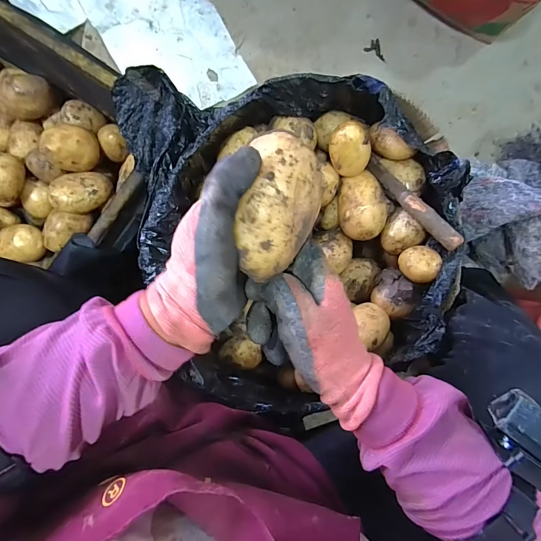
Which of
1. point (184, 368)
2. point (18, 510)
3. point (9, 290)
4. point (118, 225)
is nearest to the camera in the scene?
point (18, 510)

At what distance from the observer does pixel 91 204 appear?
0.568 metres

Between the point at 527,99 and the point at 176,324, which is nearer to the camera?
the point at 176,324

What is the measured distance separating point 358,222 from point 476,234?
0.199 meters

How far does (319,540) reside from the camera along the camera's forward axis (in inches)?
9.16

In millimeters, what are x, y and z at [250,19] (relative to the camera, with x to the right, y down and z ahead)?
(-42, -540, 723)

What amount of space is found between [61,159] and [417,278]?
0.581 meters

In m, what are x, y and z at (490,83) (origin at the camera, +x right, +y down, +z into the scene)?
(0.508, -0.433, 0.777)

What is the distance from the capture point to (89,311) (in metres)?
0.233

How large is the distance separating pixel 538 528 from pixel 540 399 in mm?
117

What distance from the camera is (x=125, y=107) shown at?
457 mm

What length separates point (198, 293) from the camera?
0.737ft

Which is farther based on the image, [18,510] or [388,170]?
[388,170]

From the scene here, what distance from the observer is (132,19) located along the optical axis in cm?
68.1

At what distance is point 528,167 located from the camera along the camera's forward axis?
28.33 inches

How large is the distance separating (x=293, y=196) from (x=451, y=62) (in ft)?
2.621

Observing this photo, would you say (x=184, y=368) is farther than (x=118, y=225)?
No

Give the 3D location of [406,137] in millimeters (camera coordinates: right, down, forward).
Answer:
(184, -180, 454)

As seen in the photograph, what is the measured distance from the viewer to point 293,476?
371 millimetres

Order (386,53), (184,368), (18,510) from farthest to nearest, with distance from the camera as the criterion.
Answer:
(386,53) → (184,368) → (18,510)

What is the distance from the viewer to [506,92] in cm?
77.2

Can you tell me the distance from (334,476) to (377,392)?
181 millimetres

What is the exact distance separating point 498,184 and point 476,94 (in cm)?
40.8
